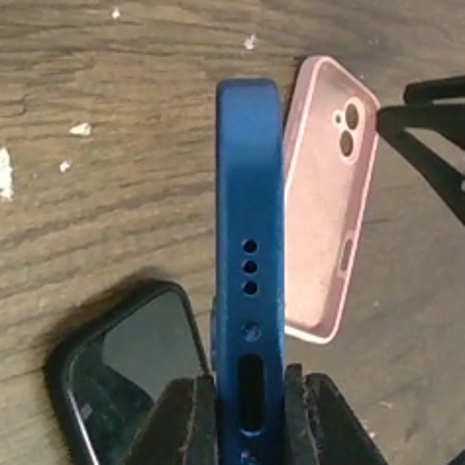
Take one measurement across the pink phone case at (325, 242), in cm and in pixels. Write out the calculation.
Physical span ≈ 16.3 cm
Edges: (321, 342), (334, 60)
Apparent span = √((334 − 321)² + (342 − 60)²) = 282 px
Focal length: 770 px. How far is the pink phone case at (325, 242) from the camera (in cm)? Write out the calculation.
Distance from the camera = focal length × physical span ÷ apparent span = 770 × 16.3 ÷ 282 = 44.5 cm
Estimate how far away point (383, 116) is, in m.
0.404
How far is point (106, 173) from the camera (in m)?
0.327
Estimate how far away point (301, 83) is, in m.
0.430
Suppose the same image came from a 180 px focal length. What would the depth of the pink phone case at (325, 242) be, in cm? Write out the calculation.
Distance from the camera = focal length × physical span ÷ apparent span = 180 × 16.3 ÷ 282 = 10.4 cm
